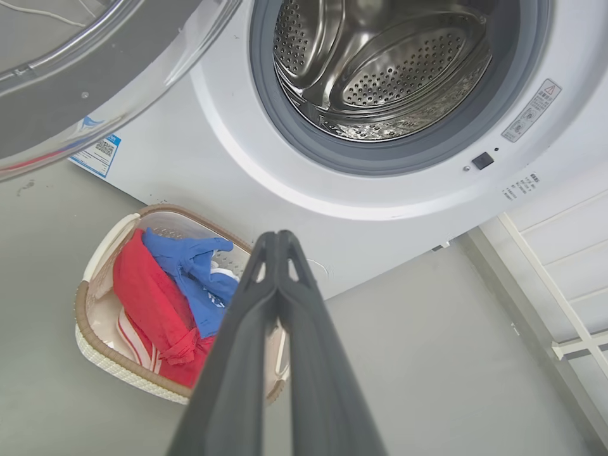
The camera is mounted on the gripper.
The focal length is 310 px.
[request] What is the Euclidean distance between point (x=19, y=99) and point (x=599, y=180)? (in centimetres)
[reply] They're about 200.1 centimetres apart.
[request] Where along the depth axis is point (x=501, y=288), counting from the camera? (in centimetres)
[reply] Point (x=501, y=288) sits about 166.3 centimetres away.
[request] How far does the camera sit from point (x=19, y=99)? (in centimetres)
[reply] Point (x=19, y=99) sits about 20.9 centimetres away.
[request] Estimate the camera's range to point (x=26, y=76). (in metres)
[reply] It's 0.209 metres away.
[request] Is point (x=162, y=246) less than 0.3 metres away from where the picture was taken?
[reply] No
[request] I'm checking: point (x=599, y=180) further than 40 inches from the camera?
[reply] Yes
